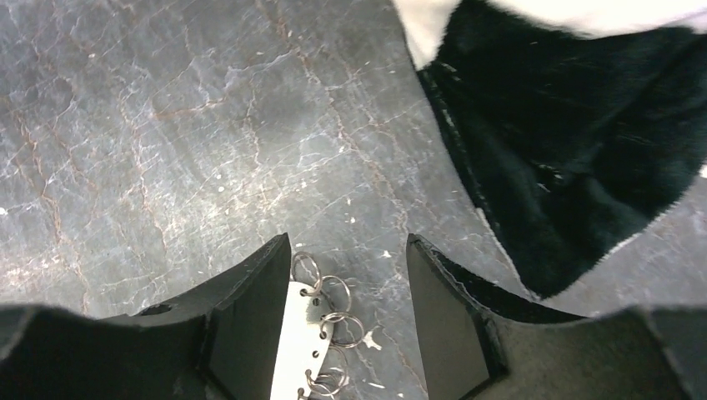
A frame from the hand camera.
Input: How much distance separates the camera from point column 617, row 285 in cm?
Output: The camera sees point column 617, row 285 at a depth of 19 centimetres.
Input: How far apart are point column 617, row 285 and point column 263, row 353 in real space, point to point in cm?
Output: The straight-line distance between point column 617, row 285 and point column 263, row 353 is 18 centimetres.
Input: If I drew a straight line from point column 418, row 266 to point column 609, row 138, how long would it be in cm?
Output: Straight-line distance, point column 418, row 266 to point column 609, row 138: 12 centimetres.
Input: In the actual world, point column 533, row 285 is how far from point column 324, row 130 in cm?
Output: The 3D distance between point column 533, row 285 and point column 324, row 130 comes to 14 centimetres.
